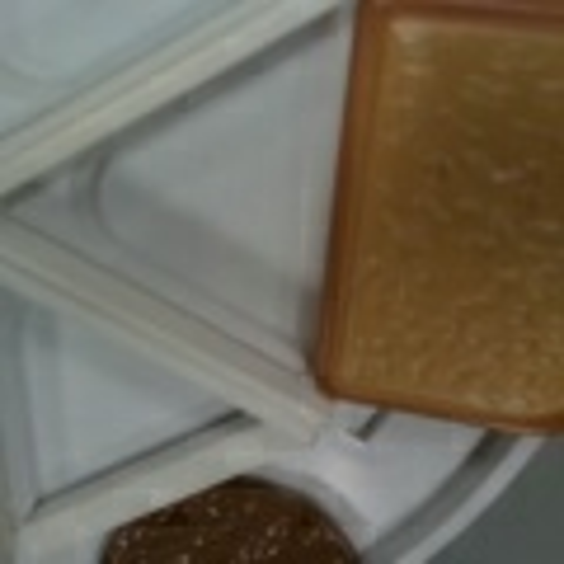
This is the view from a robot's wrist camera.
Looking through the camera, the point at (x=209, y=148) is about 0.14 m away.
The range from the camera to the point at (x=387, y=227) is 0.13 m.
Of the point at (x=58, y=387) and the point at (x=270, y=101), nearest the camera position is the point at (x=270, y=101).
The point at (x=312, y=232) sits 0.15 m from the camera.
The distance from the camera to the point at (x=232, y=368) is 0.14 m.
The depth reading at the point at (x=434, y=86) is 0.12 m.
